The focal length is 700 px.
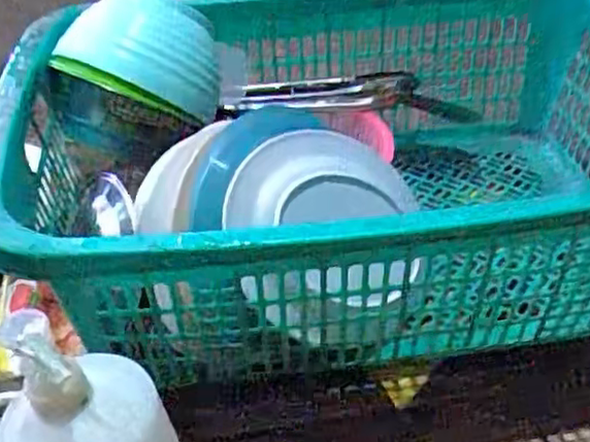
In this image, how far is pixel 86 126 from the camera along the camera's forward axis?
2.078 feet

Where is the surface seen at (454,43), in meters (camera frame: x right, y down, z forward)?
(0.184, -0.204, 0.816)

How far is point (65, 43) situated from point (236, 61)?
0.736ft

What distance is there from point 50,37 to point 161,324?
0.296m

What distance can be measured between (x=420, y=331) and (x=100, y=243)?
10.54 inches

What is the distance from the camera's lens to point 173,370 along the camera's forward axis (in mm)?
581

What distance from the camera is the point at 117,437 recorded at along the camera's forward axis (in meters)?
0.422

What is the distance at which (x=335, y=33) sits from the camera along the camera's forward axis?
2.575ft

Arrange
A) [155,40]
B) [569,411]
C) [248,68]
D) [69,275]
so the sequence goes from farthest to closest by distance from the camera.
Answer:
[248,68], [569,411], [155,40], [69,275]

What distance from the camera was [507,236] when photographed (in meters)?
0.488

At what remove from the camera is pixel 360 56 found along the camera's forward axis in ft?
2.700

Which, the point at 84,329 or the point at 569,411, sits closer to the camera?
the point at 84,329

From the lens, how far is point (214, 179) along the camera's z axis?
1.934ft

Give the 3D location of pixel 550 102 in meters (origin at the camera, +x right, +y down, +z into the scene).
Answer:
(0.301, -0.139, 0.832)

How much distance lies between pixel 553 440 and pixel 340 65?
471mm

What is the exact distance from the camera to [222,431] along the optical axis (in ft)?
2.075

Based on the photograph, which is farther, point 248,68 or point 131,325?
point 248,68

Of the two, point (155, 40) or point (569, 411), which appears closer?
point (155, 40)

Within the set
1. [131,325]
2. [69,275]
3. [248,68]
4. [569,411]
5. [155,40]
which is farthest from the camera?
[248,68]

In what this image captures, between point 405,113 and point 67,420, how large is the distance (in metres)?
0.550

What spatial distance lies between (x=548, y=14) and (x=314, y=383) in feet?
1.611

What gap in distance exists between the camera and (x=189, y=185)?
0.588 meters

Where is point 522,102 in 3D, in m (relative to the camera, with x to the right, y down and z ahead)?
(0.273, -0.142, 0.847)
